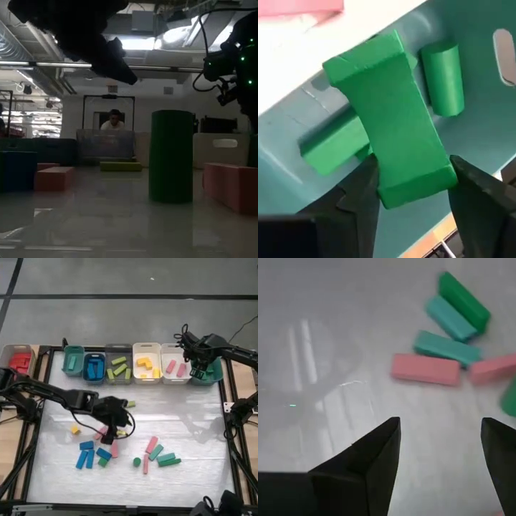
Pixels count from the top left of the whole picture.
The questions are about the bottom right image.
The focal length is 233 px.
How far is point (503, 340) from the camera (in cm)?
27.9
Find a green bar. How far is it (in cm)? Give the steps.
Pixel: (465, 301)
Endpoints: (456, 309), (471, 294)
Size in the image = √((471 - 456)² + (309 - 294)²) = 21 px
Actual size ≈ 2.4 cm
Distance from the camera = focal length · actual size / size in the image = 233 · 2.4 / 21 = 26.6 cm
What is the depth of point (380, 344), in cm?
28.2
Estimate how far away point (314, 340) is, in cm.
28.8
